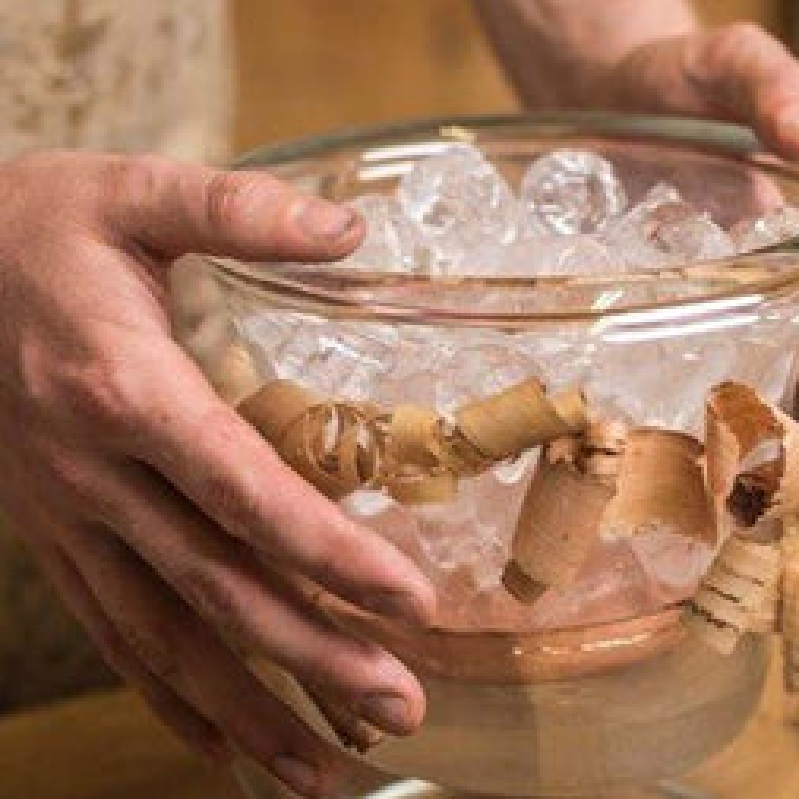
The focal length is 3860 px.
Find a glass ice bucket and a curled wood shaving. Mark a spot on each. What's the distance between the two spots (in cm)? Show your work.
Glass ice bucket: pixel (579, 513), depth ~ 106.7 cm
Curled wood shaving: pixel (405, 437), depth ~ 106.4 cm
Difference in the image plane ~ 5.2 cm
Depth difference = 106.7 - 106.4 = 0.3 cm
Total distance = sqrt(difference in the image plane**2 + depth difference**2) = sqrt(5.2**2 + 0.3**2) = 5.2 cm
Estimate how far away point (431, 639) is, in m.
1.095
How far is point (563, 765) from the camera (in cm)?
111.9
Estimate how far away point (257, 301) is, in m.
1.101
